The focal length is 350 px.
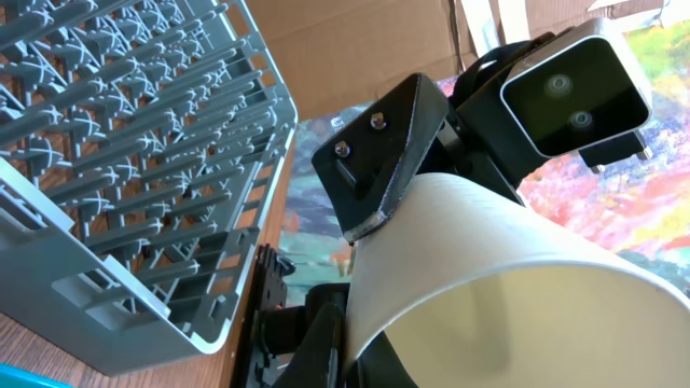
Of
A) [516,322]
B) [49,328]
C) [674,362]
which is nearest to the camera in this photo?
[674,362]

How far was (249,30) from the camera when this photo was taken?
0.621 meters

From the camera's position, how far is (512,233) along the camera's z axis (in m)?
0.077

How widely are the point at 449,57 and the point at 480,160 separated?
0.758 metres

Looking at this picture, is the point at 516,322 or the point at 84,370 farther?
the point at 84,370

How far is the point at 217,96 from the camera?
526 mm

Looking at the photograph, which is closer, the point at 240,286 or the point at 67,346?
the point at 67,346

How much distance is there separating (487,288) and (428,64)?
811 millimetres

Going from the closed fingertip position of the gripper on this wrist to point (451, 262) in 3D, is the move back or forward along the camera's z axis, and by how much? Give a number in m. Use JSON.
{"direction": "back", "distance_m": 0.024}

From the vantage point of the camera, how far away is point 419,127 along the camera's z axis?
131 mm

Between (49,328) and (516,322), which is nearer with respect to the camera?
(516,322)

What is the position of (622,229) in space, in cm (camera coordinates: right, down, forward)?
(87.2, 10.7, 109.3)

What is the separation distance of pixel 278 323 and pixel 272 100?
36.9 centimetres

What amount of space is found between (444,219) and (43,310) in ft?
0.964

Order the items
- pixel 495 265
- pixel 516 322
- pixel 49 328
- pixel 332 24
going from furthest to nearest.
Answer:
1. pixel 332 24
2. pixel 49 328
3. pixel 516 322
4. pixel 495 265

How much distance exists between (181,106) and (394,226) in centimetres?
37.3

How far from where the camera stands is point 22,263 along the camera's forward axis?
0.220m

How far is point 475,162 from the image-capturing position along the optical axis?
169 mm

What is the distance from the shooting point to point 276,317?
0.493 metres

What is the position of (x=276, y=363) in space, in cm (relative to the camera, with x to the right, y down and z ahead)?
(-9.8, 23.8, 49.2)

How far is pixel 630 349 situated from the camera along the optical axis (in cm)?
9.2

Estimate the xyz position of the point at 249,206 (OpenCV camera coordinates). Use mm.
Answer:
(-126, 15, 459)

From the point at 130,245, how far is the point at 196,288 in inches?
2.96

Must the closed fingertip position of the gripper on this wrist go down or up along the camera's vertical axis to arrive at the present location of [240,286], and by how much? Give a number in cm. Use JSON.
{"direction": "down", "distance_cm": 5.6}

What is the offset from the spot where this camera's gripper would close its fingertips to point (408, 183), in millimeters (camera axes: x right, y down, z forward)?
(22, -38, 25)

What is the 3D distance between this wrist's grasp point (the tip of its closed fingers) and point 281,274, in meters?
0.532

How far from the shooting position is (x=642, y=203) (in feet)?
3.410
